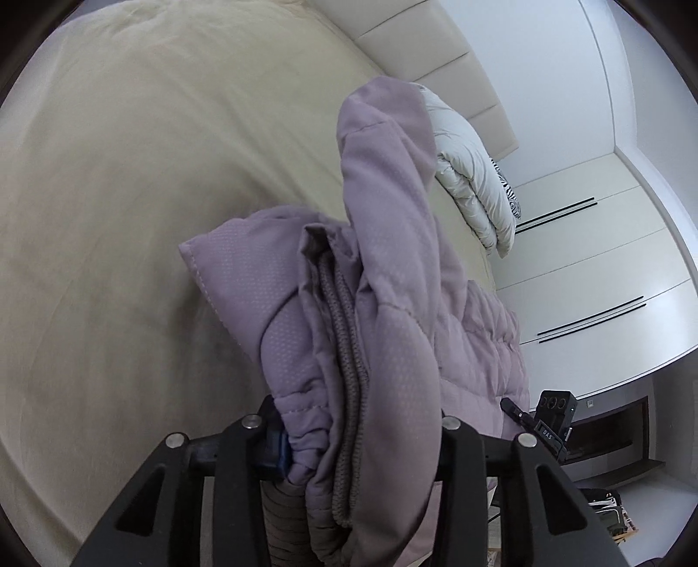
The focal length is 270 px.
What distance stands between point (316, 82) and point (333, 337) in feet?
1.834

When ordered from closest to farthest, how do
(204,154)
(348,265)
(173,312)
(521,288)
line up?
(348,265) → (173,312) → (204,154) → (521,288)

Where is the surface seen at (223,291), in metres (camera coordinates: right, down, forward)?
(-0.051, -0.004, 0.099)

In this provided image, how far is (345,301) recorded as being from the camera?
0.299 feet

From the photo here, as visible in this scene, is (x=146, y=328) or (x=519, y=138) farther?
(x=519, y=138)

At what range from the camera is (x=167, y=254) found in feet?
0.414

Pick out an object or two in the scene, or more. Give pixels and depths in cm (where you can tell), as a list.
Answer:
- white duvet (471,174): 95.3 cm
- ribbed zipper strip (344,370): 8.5 cm
- headboard (419,48)
- quilted lilac jacket (392,305): 7.5 cm
- bed (130,196): 11.3 cm

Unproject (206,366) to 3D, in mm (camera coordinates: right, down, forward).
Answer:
(-76, 35, 125)

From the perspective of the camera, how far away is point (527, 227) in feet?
6.302

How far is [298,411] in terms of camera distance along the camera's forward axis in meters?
0.080

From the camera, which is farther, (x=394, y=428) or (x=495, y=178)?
(x=495, y=178)

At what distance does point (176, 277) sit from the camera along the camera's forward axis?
0.127 metres

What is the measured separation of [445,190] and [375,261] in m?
1.147

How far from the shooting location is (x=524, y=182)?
2012 mm

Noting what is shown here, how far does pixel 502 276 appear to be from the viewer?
197.4 centimetres

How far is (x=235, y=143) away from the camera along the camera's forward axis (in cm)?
19.4

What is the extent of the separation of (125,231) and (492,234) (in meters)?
1.563

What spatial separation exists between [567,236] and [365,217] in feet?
7.995
